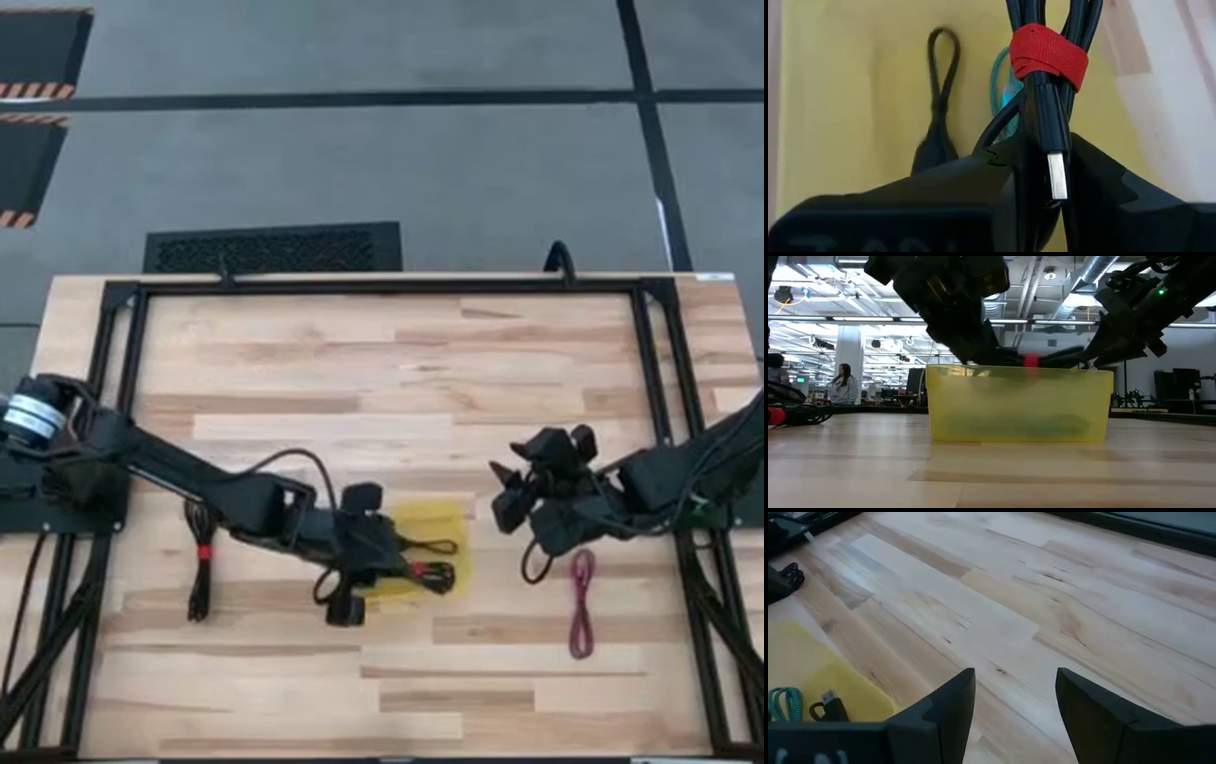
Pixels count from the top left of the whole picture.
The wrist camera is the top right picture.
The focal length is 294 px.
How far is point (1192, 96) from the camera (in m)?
0.187
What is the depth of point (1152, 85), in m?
0.188
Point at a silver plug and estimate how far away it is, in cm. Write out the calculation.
Position in the image: (1056, 176)
Endpoints: (1055, 153), (1060, 199)
Span in the image = √((1060 - 1055)² + (199 - 153)²) = 46 px
Actual span ≈ 1.3 cm
Distance from the camera = focal length × actual span / span in the image = 294 × 1.3 / 46 = 8.3 cm
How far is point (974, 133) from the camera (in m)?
0.169
